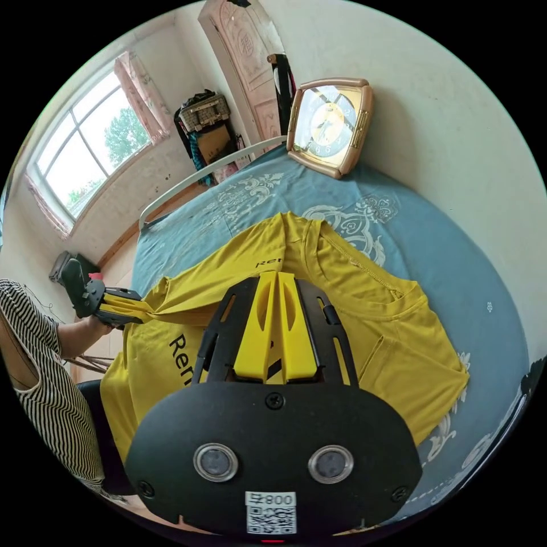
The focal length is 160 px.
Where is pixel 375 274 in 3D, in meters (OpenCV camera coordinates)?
(0.186, -0.006, 0.261)

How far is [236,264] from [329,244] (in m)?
0.204

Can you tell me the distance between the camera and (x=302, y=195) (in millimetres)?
436

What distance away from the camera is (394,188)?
14.18 inches

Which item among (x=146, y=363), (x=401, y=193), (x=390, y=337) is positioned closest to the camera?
(x=390, y=337)

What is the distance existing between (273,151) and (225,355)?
860mm

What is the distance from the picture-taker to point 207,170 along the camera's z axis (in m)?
0.575

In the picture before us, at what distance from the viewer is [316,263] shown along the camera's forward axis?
30.5cm

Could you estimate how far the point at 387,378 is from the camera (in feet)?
0.562

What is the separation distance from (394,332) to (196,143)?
2.292 meters

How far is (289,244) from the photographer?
0.341 meters

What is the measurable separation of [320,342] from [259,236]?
33.6 cm

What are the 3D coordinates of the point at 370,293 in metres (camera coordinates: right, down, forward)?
(0.165, 0.026, 0.247)

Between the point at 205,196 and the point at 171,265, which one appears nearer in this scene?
the point at 171,265

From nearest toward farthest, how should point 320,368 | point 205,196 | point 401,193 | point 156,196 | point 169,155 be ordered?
point 320,368
point 401,193
point 205,196
point 169,155
point 156,196

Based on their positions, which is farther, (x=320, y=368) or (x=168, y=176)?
(x=168, y=176)

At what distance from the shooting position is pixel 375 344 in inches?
8.04

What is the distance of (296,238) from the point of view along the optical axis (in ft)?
1.111

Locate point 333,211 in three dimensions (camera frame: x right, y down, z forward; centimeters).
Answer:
(14.9, -17.1, 37.3)

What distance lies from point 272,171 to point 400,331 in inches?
26.65

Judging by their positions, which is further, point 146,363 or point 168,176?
point 168,176

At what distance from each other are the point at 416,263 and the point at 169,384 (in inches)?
22.09

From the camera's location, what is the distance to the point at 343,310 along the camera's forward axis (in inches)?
9.73
